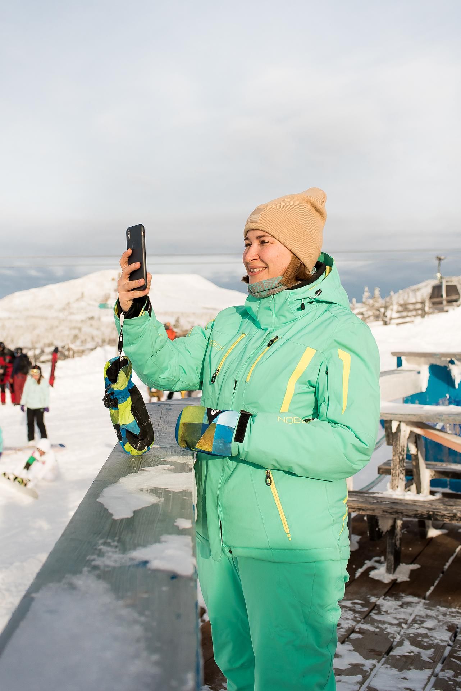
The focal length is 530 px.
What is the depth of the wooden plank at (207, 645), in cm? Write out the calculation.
Endpoints: (204, 621), (208, 661)
Physical size ~ 25.2 cm
Size in the image = sqrt((208 - 204)**2 + (661 - 621)**2) = 40 px
Distance from the camera = focal length * physical size / size in the image = 530 * 25.2 / 40 = 333.9 cm
